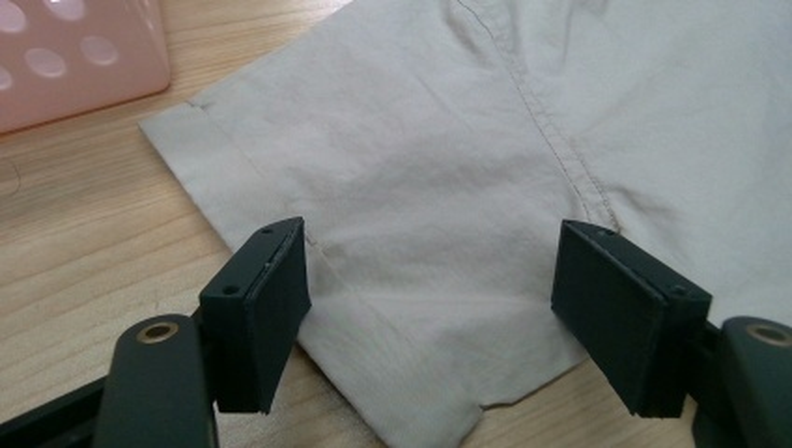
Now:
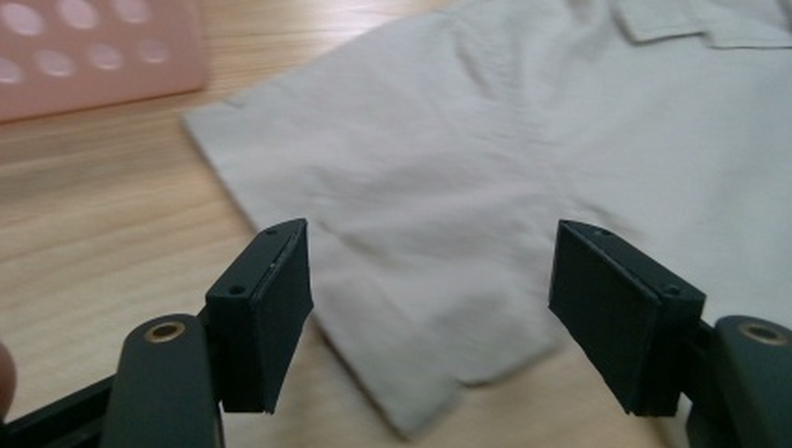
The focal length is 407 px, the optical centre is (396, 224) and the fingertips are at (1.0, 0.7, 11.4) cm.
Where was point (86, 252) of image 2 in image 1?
[46, 287]
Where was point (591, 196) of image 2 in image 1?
[612, 174]
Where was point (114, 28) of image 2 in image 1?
[49, 29]
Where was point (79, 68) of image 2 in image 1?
[17, 79]
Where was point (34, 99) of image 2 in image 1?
out of view
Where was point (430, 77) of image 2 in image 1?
[416, 50]
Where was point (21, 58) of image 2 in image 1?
out of view
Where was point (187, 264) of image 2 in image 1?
[158, 291]
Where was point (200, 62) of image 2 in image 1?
[162, 60]
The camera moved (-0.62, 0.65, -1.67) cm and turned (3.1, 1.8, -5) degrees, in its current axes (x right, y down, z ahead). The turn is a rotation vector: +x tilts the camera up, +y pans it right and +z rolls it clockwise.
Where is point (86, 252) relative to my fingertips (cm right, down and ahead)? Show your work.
Same point in image 1: (46, 287)
Lens distortion: small
Without the rotation = (46, 287) rotated by (-3.1, -1.8, 5) degrees = (15, 279)
Shift in x = 15 - 86 = -71 px
Pixels from centre = 15 - 396 = -381 px
Depth = (focal length × move right - pixels from centre × move ahead) / shift = (407 × (-0.62) - (-381) × (-1.67)) / (-71) = (-252.34 - 636.27) / (-71) = -888.61 / (-71) = 12.5 cm
Right of the camera = (x - centre x) × depth / focal length = (86 - 396) × 12.5 / 407 = -9.5 cm
Down from the camera = (y - centre y) × depth / focal length = (252 - 224) × 12.5 / 407 = 0.9 cm
From the fingertips = (right, down, depth) - fingertips = (-9.5, 0.9, 12.5) - (1.0, 0.7, 11.4) = (-10.5, 0.2, 1.1) cm
Between the fingers? no
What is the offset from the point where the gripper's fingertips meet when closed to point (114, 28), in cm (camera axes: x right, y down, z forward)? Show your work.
Same point in image 1: (49, 29)
Lens distortion: small
Without the rotation = (49, 29) rotated by (-3.1, -1.8, 5) degrees = (54, 21)
Shift in x = 54 - 114 = -60 px
Pixels from centre = 54 - 396 = -342 px
Depth = (focal length × move right - pixels from centre × move ahead) / shift = (407 × (-0.62) - (-342) × (-1.67)) / (-60) = (-252.34 - 571.14) / (-60) = -823.48 / (-60) = 13.7 cm
Right of the camera = (x - centre x) × depth / focal length = (114 - 396) × 13.7 / 407 = -9.5 cm
Down from the camera = (y - centre y) × depth / focal length = (28 - 224) × 13.7 / 407 = -6.6 cm
From the fingertips = (right, down, depth) - fingertips = (-9.5, -6.6, 13.7) - (1.0, 0.7, 11.4) = (-10.5, -7.3, 2.3) cm
Between the fingers? no
